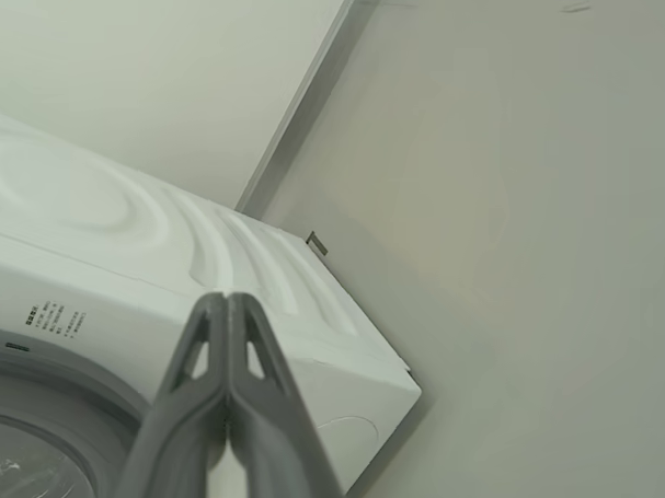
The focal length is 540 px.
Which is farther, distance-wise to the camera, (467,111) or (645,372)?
(467,111)

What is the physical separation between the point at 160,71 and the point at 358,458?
788 millimetres

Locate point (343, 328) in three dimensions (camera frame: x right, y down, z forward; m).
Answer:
(0.014, 0.107, 0.738)

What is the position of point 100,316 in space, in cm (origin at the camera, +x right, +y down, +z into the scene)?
(-21.4, 6.1, 46.7)

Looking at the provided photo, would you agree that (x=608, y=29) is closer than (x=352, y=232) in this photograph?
Yes

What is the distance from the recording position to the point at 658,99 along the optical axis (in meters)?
0.64

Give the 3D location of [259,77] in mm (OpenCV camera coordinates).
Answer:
(-150, -348, 1115)

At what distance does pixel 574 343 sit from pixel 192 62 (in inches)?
32.34

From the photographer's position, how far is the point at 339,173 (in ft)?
3.57

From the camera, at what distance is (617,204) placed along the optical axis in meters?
0.62

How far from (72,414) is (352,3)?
98.8 centimetres

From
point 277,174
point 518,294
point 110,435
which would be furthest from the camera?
point 277,174

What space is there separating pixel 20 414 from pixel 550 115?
0.70 meters

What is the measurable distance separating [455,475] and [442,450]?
0.04 meters

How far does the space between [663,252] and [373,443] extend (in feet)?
1.18

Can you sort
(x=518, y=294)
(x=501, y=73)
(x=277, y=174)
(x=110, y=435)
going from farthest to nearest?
(x=277, y=174), (x=501, y=73), (x=518, y=294), (x=110, y=435)

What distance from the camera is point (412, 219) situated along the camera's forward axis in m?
0.86

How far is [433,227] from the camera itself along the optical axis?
821mm

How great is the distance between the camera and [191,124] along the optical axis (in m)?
1.09

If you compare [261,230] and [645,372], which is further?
[261,230]

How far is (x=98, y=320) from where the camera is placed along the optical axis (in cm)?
46.8

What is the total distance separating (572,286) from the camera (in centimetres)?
62.2

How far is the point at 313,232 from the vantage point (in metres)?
1.08
